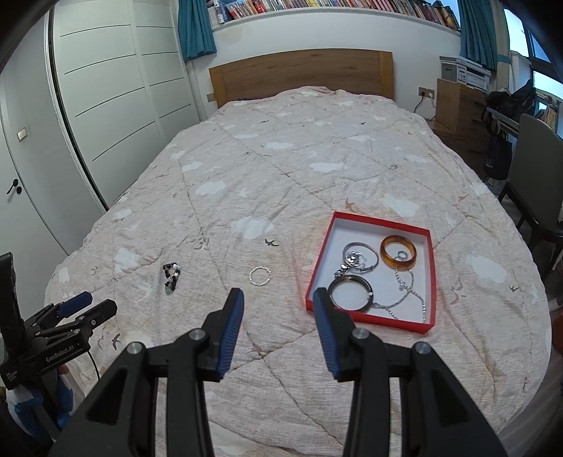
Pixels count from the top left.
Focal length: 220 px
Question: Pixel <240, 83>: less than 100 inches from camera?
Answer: Yes.

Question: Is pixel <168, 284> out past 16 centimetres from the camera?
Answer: Yes.

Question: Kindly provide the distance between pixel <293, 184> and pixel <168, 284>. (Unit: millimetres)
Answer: About 406 millimetres.

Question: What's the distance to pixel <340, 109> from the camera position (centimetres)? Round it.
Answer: About 108 centimetres.

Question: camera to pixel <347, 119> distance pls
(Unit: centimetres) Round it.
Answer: About 97 centimetres.

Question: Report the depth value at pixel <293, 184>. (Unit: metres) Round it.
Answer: About 0.58 metres.

